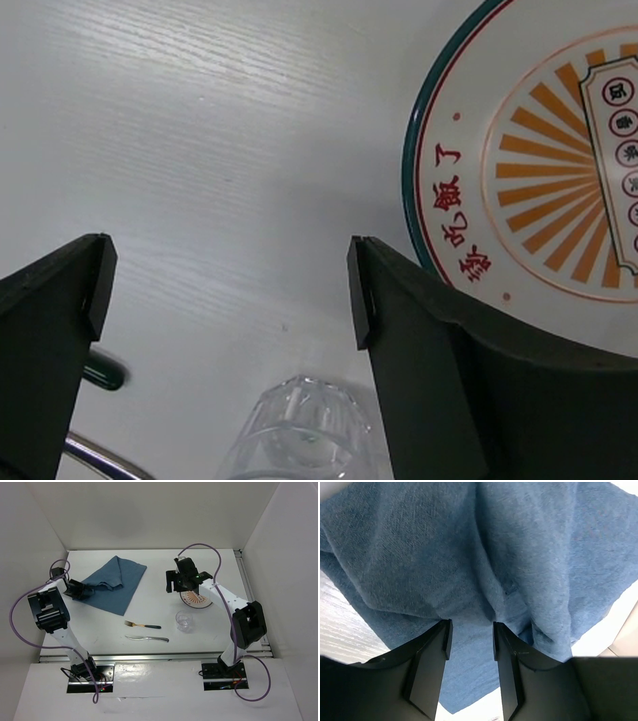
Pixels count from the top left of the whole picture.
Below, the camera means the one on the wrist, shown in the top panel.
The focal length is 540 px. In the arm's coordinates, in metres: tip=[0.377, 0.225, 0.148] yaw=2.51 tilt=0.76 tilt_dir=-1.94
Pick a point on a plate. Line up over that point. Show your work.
Plate: at (564, 170)
Spot straight below the gripper: (299, 182)
Error right in the image: about 0.123 m
Error up in the image: about 0.010 m
Image right, in the arm's axes = (cos(yaw), sin(yaw)) = (cos(2.51), sin(2.51)) = (-0.807, 0.590)
Image up, in the arm's axes = (-sin(yaw), cos(yaw)) = (-0.590, -0.807)
Move = error right * image right + error up * image up = 0.123 * (-0.807, 0.590) + 0.010 * (-0.590, -0.807) = (-0.105, 0.065) m
New position = tip + move = (0.377, 0.225) + (-0.105, 0.065) = (0.272, 0.290) m
Length of the move = sqrt((-0.105)^2 + 0.065^2) = 0.123 m
Lined up before the move (within 0.02 m)? 0.123 >= 0.02, so no
